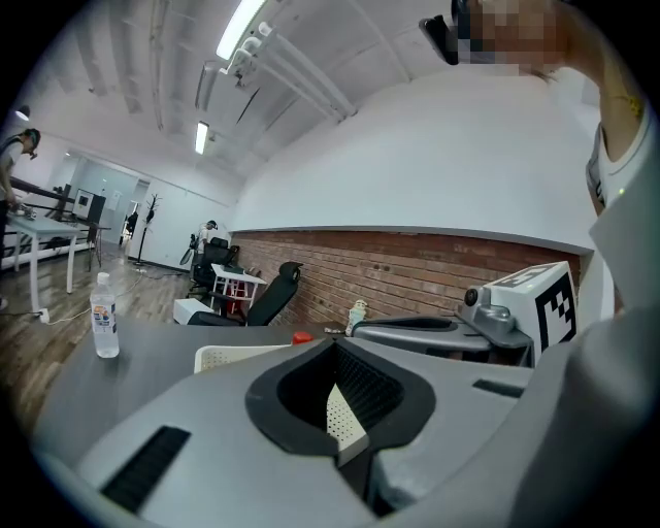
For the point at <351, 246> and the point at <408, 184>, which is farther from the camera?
The point at <351, 246>.
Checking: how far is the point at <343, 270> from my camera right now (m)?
1.145 meters.
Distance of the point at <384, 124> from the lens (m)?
1.021 meters.
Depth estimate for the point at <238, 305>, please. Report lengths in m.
2.331 meters.
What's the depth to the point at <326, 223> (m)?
1.188 meters.
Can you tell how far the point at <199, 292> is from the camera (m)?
2.292 meters.
